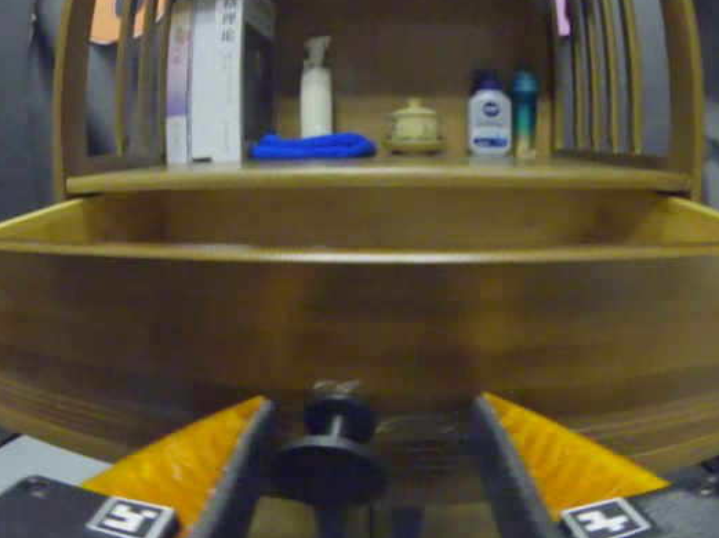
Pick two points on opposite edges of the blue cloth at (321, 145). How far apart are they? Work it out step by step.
True size ≈ 14.5 cm
Edges: (254, 147), (374, 145)
Size in the image = √((374 − 254)² + (147 − 145)²) = 120 px
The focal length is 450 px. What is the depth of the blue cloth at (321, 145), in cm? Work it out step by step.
Distance from the camera = focal length × true size ÷ size in the image = 450 × 14.5 ÷ 120 = 54.4 cm
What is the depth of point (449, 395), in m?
0.15
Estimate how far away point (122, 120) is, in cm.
41.1
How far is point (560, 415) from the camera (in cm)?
15.3
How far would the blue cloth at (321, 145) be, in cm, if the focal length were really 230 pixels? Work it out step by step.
Distance from the camera = focal length × true size ÷ size in the image = 230 × 14.5 ÷ 120 = 27.8 cm
